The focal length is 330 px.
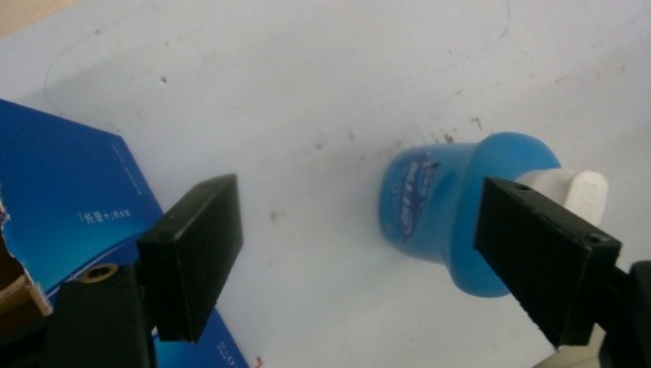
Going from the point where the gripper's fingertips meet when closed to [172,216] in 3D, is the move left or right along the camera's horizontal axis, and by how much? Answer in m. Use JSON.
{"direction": "left", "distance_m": 0.046}

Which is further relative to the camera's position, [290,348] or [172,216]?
[290,348]

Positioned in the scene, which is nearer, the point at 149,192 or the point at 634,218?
the point at 149,192

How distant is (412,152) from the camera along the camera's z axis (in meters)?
0.276

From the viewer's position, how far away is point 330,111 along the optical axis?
306 millimetres

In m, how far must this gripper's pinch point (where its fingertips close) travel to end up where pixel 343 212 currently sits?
0.196

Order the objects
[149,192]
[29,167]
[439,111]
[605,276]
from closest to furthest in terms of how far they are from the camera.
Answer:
[605,276] → [29,167] → [149,192] → [439,111]

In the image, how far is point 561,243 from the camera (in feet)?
0.237

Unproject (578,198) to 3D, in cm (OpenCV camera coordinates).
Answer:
(9.0, 0.5, 11.8)

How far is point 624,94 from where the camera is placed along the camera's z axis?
0.331m

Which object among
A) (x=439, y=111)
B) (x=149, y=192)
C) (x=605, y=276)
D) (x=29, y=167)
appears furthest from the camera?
(x=439, y=111)

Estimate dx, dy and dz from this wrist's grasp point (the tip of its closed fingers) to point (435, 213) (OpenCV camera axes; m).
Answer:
(0.052, 0.009, 0.075)

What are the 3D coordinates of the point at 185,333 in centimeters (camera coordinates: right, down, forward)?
(-3.2, 3.4, 7.6)

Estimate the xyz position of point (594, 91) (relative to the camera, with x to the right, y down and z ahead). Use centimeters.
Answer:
(26.8, -9.3, 32.9)

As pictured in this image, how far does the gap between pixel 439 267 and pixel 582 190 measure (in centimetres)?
21.5

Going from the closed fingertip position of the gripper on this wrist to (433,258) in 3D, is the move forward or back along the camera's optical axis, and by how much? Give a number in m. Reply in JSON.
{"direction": "forward", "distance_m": 0.092}

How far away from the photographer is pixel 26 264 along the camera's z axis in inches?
5.37

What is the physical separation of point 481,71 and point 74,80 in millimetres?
369

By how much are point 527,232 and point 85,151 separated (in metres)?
0.256

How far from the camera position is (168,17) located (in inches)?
11.52

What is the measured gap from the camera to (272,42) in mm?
301

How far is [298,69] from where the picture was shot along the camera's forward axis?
0.303 meters

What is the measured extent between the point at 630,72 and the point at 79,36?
52.1 cm

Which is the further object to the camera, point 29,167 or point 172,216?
point 29,167

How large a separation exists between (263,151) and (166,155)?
0.085m

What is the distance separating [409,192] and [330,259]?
0.114 m

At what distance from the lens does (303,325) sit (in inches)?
12.10
